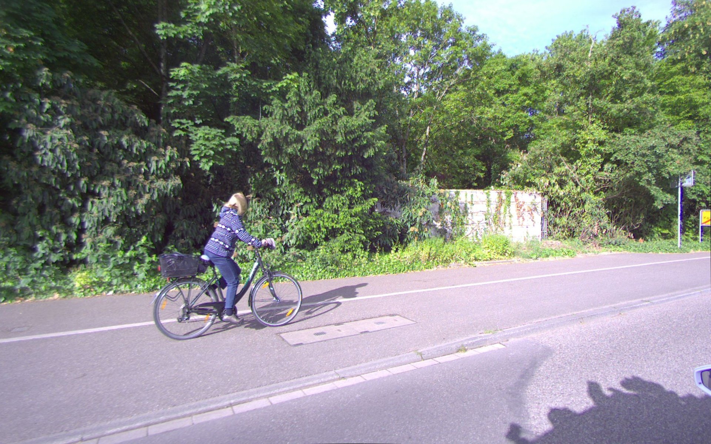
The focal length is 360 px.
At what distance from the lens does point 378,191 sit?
35.5 ft

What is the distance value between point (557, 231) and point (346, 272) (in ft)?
50.2

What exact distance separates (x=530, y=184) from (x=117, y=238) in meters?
17.6

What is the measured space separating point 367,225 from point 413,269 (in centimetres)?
160

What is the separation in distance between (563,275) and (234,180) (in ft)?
28.3

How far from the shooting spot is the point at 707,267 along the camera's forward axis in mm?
9783

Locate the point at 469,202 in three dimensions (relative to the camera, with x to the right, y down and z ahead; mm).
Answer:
(5520, -1030, 18072)

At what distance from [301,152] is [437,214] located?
419 inches

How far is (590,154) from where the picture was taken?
18141mm

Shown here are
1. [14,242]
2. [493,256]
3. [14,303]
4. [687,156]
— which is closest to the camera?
[14,303]

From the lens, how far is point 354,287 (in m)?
7.12

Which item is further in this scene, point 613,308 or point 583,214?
point 583,214

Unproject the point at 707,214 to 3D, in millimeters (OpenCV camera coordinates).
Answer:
(16238, -460, 16963)

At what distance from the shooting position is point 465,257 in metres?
10.4

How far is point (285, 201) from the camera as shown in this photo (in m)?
9.12

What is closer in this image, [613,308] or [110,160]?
[613,308]

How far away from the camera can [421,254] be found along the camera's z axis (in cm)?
980

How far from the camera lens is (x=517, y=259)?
37.1 ft

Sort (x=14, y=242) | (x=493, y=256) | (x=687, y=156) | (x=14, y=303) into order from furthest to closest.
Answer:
(x=687, y=156)
(x=493, y=256)
(x=14, y=242)
(x=14, y=303)

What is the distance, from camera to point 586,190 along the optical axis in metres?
18.3

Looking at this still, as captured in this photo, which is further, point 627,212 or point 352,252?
point 627,212

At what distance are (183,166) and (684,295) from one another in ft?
33.8

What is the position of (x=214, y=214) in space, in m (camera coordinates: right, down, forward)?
(-1.75, -0.11, 4.46)
